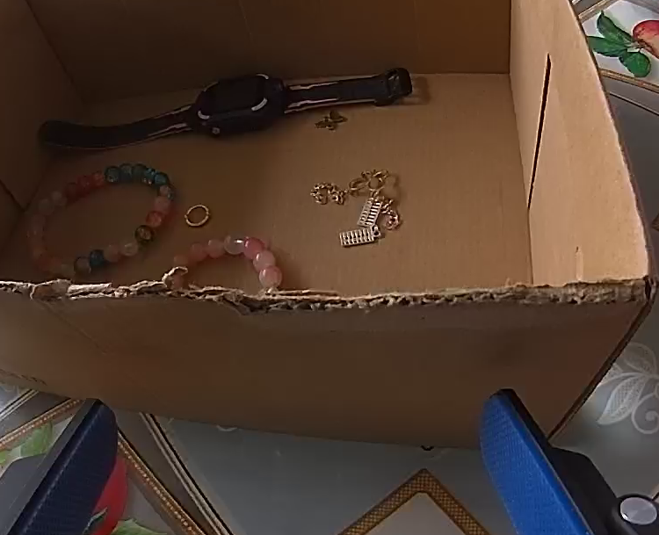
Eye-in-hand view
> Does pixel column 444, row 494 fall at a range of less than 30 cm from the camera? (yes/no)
yes
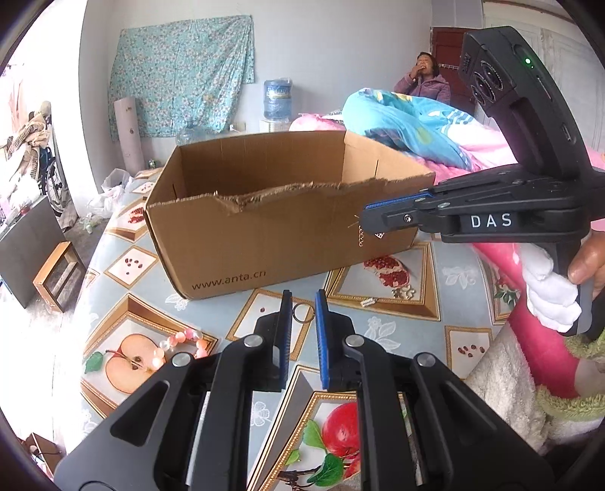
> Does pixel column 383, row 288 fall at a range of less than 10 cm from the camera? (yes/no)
no
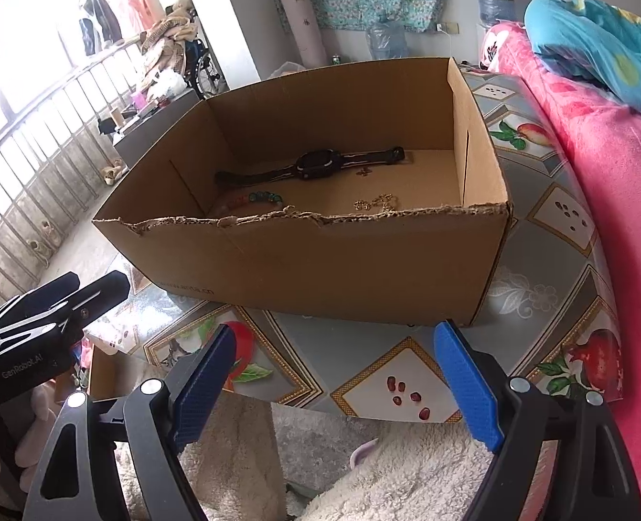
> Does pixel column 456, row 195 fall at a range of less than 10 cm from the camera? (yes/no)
no
